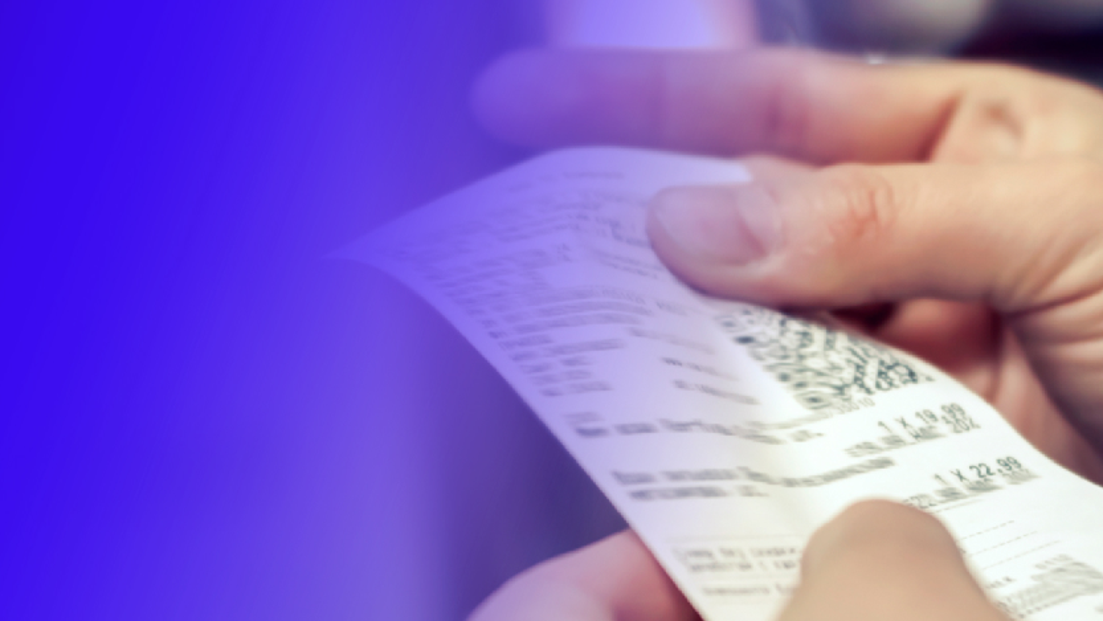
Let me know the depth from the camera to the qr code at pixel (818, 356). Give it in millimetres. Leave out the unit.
241
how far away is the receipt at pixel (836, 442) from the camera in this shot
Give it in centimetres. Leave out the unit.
22.1
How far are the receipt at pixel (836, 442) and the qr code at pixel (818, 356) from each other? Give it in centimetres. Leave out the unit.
2.4
